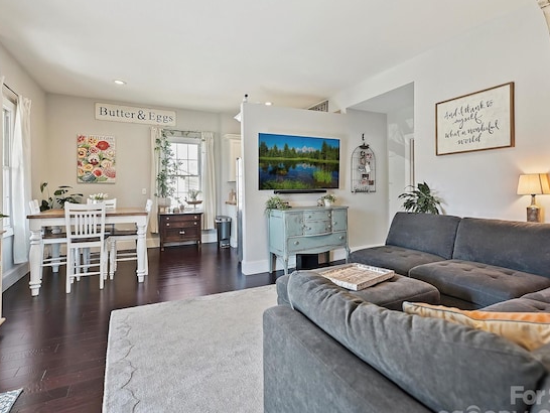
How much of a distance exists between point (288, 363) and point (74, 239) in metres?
3.71

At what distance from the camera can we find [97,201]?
4226 mm

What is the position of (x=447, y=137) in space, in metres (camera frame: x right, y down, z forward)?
(2.00, -0.80, 3.53)

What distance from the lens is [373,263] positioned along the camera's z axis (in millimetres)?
3084

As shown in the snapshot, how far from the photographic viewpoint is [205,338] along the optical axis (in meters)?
2.50

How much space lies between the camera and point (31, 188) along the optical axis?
474 centimetres

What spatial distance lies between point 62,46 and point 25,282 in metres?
2.88

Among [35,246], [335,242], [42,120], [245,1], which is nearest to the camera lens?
[245,1]

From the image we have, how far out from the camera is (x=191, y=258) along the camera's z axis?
17.8ft

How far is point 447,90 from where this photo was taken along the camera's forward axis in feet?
11.5

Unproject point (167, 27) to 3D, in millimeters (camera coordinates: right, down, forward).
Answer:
(-1068, -1795, 3218)

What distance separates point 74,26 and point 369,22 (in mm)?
2943

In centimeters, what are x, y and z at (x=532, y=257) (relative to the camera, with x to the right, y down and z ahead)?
(202, 40, 237)

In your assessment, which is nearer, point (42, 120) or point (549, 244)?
point (549, 244)

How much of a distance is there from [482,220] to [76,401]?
11.2ft

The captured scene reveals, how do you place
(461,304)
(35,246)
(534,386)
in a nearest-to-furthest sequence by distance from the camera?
(534,386) < (461,304) < (35,246)

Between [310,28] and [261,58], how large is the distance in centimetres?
90

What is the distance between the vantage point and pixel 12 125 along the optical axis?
430cm

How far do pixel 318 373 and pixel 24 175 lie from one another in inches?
192

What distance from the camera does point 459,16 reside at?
2939 mm

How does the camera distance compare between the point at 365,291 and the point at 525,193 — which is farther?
the point at 525,193

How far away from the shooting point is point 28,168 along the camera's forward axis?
14.4 feet

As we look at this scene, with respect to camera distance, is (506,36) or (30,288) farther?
(30,288)
